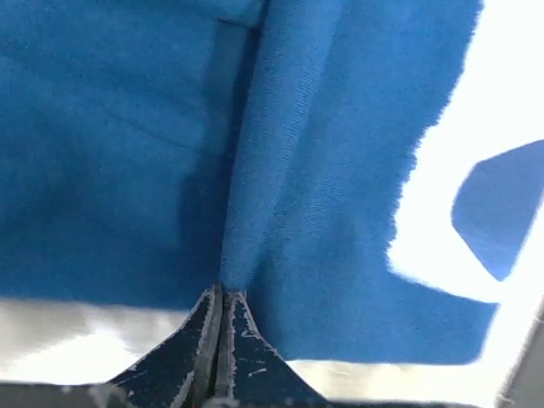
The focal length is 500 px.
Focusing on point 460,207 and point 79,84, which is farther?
point 460,207

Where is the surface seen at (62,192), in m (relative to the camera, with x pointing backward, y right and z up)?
(-0.148, -0.063, 0.003)

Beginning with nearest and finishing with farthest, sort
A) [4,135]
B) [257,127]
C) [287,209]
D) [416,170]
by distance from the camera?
[4,135]
[257,127]
[287,209]
[416,170]

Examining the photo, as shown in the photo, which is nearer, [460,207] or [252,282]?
[252,282]

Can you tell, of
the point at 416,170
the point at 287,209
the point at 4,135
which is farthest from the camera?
the point at 416,170

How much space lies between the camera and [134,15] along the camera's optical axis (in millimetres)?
151

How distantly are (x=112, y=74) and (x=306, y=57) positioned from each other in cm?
6.0

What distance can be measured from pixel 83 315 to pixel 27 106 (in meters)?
0.07

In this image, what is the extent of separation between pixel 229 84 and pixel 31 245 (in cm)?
8.2

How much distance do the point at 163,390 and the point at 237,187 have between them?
96mm

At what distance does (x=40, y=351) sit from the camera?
0.15m

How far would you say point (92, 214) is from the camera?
15.4 centimetres

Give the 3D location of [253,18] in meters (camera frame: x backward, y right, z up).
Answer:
(-0.166, -0.006, 0.060)

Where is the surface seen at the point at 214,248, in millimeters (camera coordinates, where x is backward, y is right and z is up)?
(-175, -20, -16)

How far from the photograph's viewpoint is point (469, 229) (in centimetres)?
23.1

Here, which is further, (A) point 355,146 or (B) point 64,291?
(A) point 355,146

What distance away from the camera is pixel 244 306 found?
0.422 feet

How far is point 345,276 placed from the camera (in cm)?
19.7

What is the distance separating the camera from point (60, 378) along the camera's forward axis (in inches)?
6.10

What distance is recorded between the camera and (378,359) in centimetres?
21.4

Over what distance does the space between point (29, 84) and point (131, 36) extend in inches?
1.30

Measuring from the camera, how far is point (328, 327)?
0.20 metres

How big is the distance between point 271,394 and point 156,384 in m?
0.02
